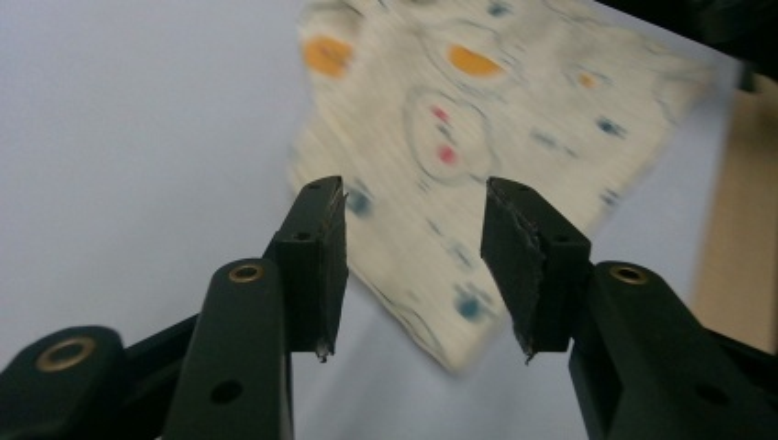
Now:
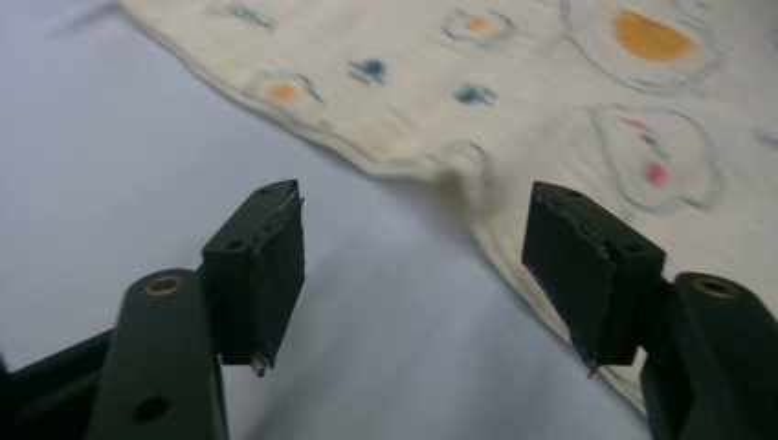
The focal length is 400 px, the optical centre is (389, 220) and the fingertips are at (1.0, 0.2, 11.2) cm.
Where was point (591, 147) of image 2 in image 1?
[399, 130]
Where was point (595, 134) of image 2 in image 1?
[402, 121]
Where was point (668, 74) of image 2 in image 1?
[483, 84]
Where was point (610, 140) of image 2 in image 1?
[413, 126]
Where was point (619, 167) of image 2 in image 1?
[417, 147]
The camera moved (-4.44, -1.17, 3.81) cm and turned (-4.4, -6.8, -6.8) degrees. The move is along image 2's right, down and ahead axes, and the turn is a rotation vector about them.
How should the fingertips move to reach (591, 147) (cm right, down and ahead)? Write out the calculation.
In image 1: (399, 130)
Lens distortion: small
Without the rotation = (399, 130) rotated by (4.4, 6.8, 6.8) degrees = (460, 101)
Parallax in x = 460 − 591 = -131 px
Pixels from centre = 460 − 389 = 71 px
Depth = (focal length × move right − pixels from centre × move ahead) ÷ parallax = (400 × (-4.44) − 71 × 3.81) ÷ (-131) = (-1776 − 270.51) ÷ (-131) = -2046.51 ÷ (-131) = 15.6 cm
Right of the camera = (x − centre x) × depth ÷ focal length = (591 − 389) × 15.6 ÷ 400 = 7.9 cm
Down from the camera = (y − centre y) × depth ÷ focal length = (147 − 220) × 15.6 ÷ 400 = -2.8 cm
Offset = (right, down, depth) − fingertips = (7.9, -2.8, 15.6) − (1.0, 0.2, 11.2) = (6.9, -3.0, 4.4) cm
Would closing now pinch that exact spot? no
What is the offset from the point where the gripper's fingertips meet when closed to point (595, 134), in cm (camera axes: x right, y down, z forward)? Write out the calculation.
In image 1: (402, 121)
Lens distortion: small
Without the rotation = (402, 121) rotated by (4.4, 6.8, 6.8) degrees = (465, 91)
Parallax in x = 465 − 595 = -130 px
Pixels from centre = 465 − 389 = 76 px
Depth = (focal length × move right − pixels from centre × move ahead) ÷ parallax = (400 × (-4.44) − 76 × 3.81) ÷ (-130) = (-1776 − 289.56) ÷ (-130) = -2065.56 ÷ (-130) = 15.9 cm
Right of the camera = (x − centre x) × depth ÷ focal length = (595 − 389) × 15.9 ÷ 400 = 8.2 cm
Down from the camera = (y − centre y) × depth ÷ focal length = (134 − 220) × 15.9 ÷ 400 = -3.4 cm
Offset = (right, down, depth) − fingertips = (8.2, -3.4, 15.9) − (1.0, 0.2, 11.2) = (7.2, -3.6, 4.7) cm
Would closing now pinch that exact spot? no
